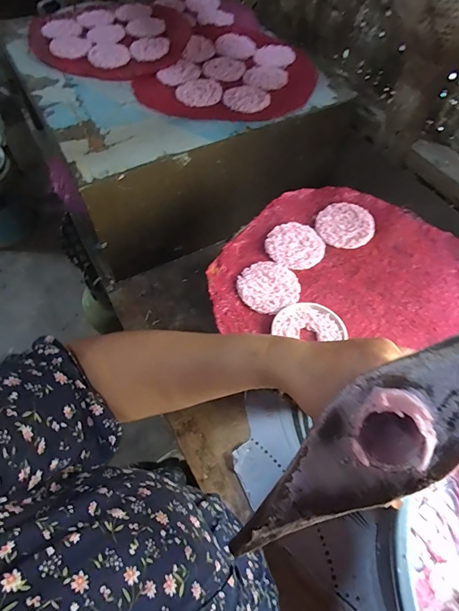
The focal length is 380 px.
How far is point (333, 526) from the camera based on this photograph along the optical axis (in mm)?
532

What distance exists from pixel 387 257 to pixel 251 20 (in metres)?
0.666

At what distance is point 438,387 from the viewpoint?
20.2 centimetres

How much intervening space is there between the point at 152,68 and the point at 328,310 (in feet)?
1.940

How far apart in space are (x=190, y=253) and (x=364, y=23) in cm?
64.6

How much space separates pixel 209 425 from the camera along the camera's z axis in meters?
0.604

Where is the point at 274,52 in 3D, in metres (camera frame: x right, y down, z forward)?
(0.090, -0.511, 0.758)

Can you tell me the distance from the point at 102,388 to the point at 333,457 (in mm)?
182

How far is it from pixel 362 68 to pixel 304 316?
74.8 centimetres

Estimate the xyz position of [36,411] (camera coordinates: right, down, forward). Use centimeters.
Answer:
(-13.2, 7.2, 25.8)

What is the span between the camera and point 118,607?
21.8 cm

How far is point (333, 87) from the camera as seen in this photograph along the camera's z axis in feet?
2.296

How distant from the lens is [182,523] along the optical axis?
287mm

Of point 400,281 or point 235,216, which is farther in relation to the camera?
point 235,216

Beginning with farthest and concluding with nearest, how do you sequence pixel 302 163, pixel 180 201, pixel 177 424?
1. pixel 302 163
2. pixel 180 201
3. pixel 177 424

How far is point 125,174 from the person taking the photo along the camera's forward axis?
570mm

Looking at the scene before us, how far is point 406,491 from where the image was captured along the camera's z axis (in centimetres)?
21.0

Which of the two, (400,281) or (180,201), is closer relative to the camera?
(400,281)

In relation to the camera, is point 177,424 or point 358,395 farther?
point 177,424

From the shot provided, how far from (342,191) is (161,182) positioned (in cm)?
28.9

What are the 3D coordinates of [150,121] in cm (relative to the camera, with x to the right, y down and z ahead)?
(-13.4, -31.2, 63.8)

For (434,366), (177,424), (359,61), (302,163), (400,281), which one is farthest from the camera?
(359,61)

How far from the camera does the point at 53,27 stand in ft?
2.559
